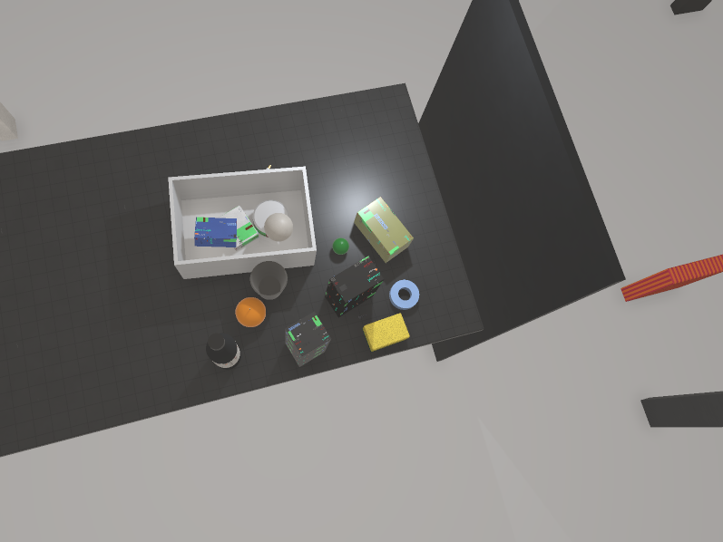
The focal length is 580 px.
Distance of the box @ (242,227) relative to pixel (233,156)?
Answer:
0.20 meters
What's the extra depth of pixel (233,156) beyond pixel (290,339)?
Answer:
0.28 meters
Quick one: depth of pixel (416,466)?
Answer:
2.12 meters
